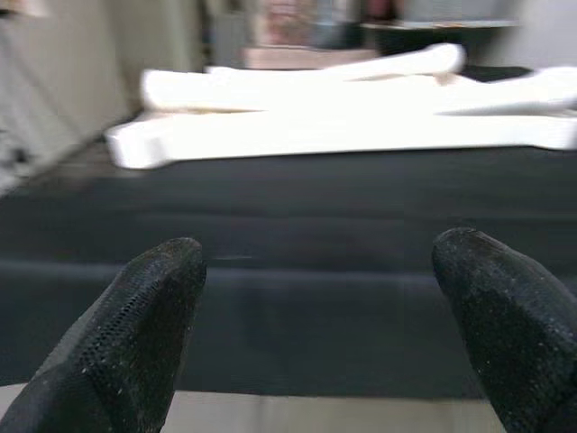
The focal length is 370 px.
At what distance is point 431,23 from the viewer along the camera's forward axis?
0.922 meters

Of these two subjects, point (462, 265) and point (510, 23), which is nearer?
point (462, 265)

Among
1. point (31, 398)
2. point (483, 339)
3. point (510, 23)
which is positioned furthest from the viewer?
point (510, 23)

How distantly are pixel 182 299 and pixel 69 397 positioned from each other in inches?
1.19

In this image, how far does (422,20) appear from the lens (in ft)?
3.063

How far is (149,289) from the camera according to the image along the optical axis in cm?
7.0

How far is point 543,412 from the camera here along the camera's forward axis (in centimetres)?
6.2

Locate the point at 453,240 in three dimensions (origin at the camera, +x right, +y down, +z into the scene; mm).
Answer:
(42, 7, 93)

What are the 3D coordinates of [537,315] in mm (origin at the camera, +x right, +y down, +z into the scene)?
(43, 18, 62)

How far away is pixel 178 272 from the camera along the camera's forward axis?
80mm

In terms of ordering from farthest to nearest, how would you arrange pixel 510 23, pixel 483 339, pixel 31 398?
pixel 510 23 → pixel 483 339 → pixel 31 398

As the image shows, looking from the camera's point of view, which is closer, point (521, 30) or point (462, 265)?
point (462, 265)

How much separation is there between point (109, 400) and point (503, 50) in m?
1.068

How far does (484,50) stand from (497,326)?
103.6cm

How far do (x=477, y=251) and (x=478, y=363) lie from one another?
24mm

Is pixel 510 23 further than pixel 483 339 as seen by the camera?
Yes

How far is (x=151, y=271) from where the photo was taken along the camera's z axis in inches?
2.90

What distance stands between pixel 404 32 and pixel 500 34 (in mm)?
226

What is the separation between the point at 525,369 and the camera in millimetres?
66

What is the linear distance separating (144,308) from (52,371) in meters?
0.016

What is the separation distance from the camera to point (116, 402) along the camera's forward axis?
60 mm

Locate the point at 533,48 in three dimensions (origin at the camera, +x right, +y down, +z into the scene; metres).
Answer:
(0.563, -0.377, 0.834)

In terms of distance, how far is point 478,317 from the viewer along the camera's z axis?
0.255 feet
